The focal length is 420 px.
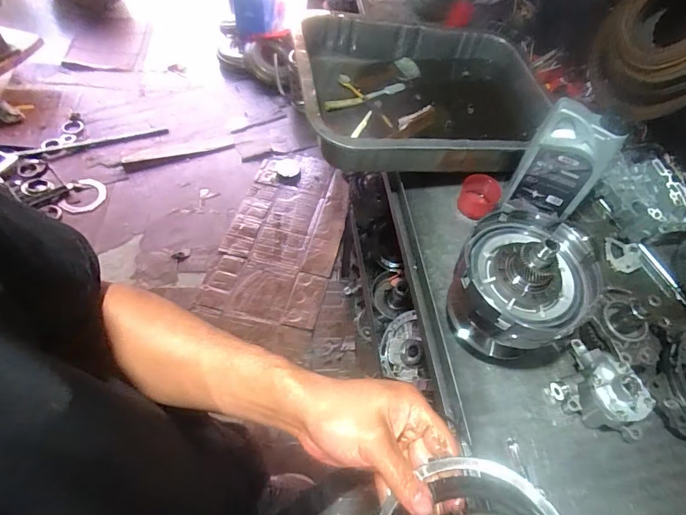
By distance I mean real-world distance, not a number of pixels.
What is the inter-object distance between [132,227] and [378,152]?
5.289 ft

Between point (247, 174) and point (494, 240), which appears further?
point (247, 174)

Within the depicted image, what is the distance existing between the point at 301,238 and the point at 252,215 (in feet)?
0.857

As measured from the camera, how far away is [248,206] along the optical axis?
197.6 cm

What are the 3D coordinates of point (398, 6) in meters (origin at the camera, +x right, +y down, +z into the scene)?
(0.186, -0.833, 1.380)

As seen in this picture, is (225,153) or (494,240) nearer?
(494,240)

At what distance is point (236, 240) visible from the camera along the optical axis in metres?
1.841

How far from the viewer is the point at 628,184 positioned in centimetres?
73.4

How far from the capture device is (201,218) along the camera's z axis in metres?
1.938

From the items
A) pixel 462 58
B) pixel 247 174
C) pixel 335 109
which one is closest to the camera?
pixel 335 109

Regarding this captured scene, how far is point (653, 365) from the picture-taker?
21.78 inches

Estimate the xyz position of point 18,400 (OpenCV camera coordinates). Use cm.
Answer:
(-14.8, 6.6, 21.0)

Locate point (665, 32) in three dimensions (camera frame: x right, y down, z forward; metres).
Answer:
(0.559, -0.390, 0.671)

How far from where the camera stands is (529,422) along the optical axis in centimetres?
55.8

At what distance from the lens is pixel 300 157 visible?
2202 mm

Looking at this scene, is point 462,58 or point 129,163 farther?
point 129,163

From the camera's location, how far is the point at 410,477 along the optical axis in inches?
11.48

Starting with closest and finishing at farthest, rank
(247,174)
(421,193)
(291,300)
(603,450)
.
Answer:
(603,450) → (421,193) → (291,300) → (247,174)

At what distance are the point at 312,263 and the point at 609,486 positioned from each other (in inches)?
53.92

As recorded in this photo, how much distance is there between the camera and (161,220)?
196.9 centimetres

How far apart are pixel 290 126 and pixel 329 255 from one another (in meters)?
1.005

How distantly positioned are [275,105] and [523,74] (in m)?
1.996

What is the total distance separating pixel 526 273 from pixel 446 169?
12.66 inches
